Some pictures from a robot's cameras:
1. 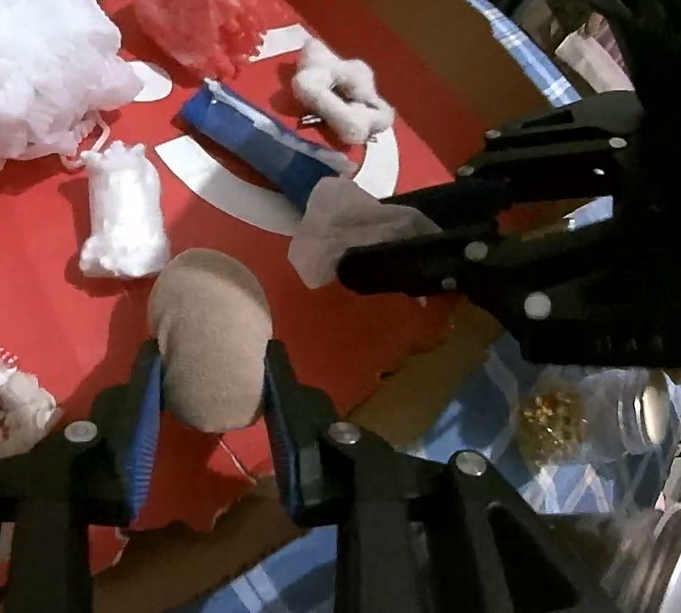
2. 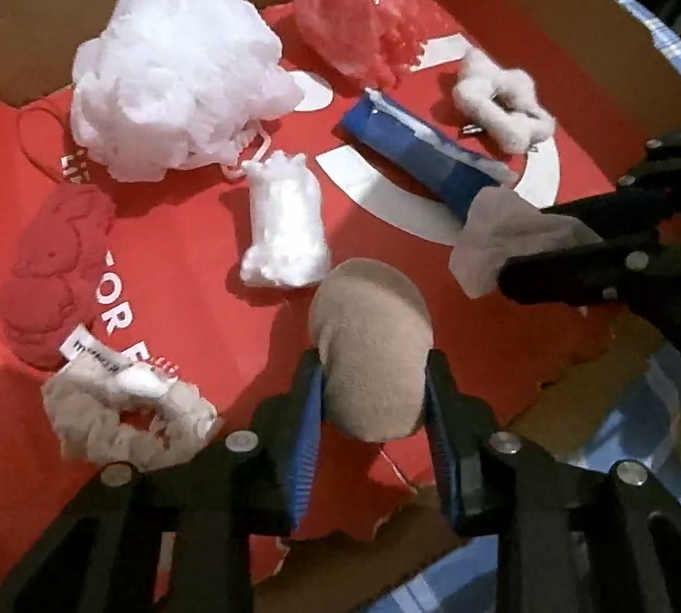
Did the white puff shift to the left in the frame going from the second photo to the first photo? yes
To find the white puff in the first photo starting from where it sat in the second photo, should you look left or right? left
